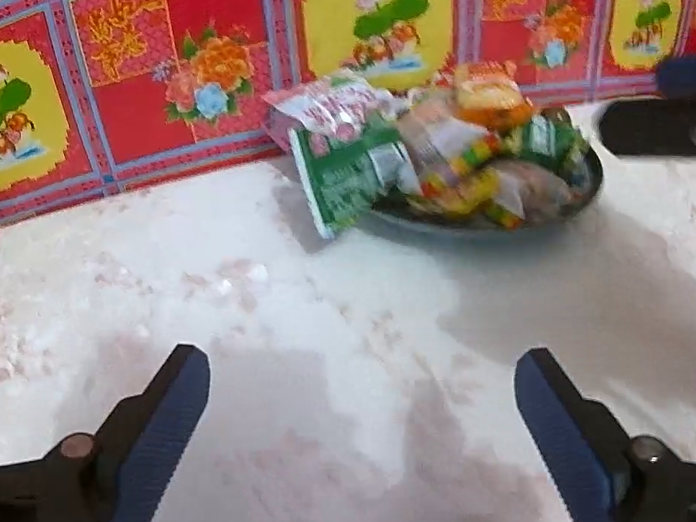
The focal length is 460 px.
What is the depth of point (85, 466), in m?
0.06
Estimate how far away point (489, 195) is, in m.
0.24
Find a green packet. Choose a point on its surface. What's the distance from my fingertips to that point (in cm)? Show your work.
Where the fingertips would meet: at (358, 346), depth ≈ 13.1 cm
Green packet: at (342, 177), depth ≈ 22.8 cm
Ahead = object depth - fingertip depth = 22.8 - 13.1 = 9.7 cm
Right of the fingertips ≈ -0.8 cm
Down from the fingertips ≈ -5.9 cm
Straight-line distance = √(ahead² + right² + down²) = √(9.7² + (-0.8)² + (-5.9)²) = 11.4 cm
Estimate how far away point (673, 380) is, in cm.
15.6
